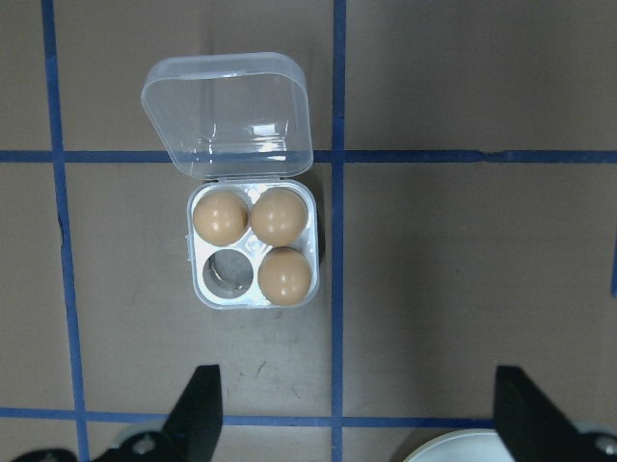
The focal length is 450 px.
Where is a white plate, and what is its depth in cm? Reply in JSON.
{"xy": [466, 445], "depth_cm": 39.5}
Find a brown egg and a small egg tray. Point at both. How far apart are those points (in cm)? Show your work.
Brown egg: at (283, 276), depth ≈ 32.9 cm
Small egg tray: at (213, 291), depth ≈ 36.1 cm
Gap in the image plane ≈ 6.1 cm
Depth gap = 36.1 − 32.9 = 3.2 cm
Total distance = √(gap in the image plane² + depth gap²) = √(6.1² + 3.2²) = 6.9 cm
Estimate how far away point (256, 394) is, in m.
0.40
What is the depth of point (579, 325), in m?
0.39
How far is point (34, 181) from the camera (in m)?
0.38
